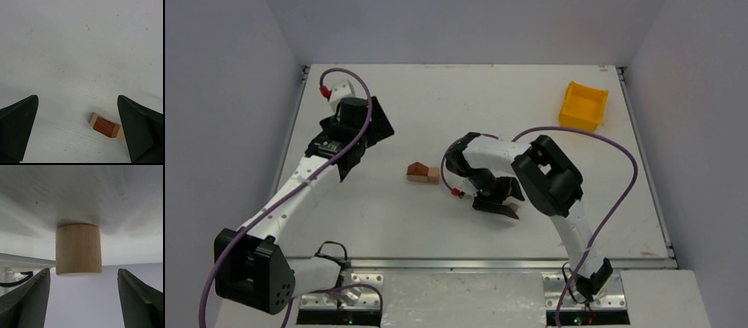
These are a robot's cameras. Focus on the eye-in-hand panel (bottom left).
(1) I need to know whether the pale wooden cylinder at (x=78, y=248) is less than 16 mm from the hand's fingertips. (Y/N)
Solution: N
